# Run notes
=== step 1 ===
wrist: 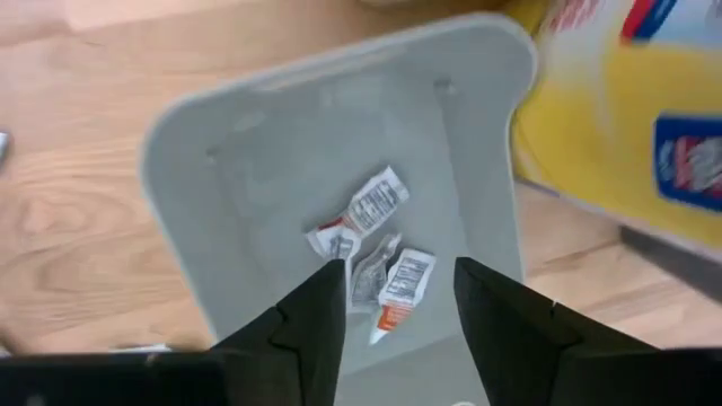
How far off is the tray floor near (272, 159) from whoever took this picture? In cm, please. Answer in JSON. {"result_cm": 19.3}
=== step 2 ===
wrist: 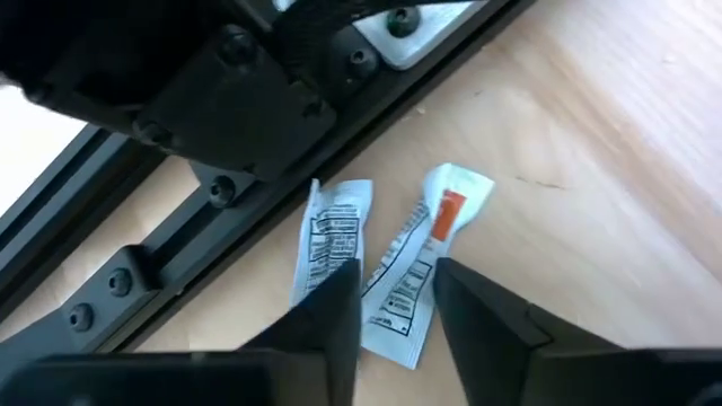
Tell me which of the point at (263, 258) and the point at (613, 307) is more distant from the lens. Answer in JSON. {"result": "point at (263, 258)"}
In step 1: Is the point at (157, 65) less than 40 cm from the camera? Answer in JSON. {"result": true}
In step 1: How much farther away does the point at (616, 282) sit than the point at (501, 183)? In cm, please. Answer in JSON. {"result_cm": 9.7}
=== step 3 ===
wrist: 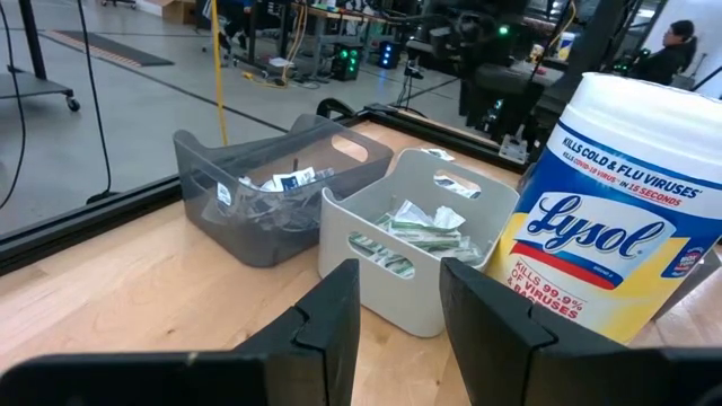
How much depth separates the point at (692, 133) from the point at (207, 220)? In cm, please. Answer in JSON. {"result_cm": 15.8}
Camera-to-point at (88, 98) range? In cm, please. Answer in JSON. {"result_cm": 241.4}
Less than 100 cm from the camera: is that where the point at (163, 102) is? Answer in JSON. {"result": false}
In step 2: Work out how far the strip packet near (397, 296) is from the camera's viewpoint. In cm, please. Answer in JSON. {"result_cm": 10.7}
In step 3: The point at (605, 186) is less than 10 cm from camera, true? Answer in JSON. {"result": false}
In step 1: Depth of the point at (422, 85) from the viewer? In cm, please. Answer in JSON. {"result_cm": 19.6}
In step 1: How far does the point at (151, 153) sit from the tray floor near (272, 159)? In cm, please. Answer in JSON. {"result_cm": 8.5}
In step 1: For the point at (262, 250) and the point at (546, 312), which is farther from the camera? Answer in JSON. {"result": "point at (262, 250)"}
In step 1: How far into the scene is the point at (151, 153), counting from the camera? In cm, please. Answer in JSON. {"result_cm": 11.0}
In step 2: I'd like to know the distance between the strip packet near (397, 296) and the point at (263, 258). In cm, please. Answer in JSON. {"result_cm": 4.8}
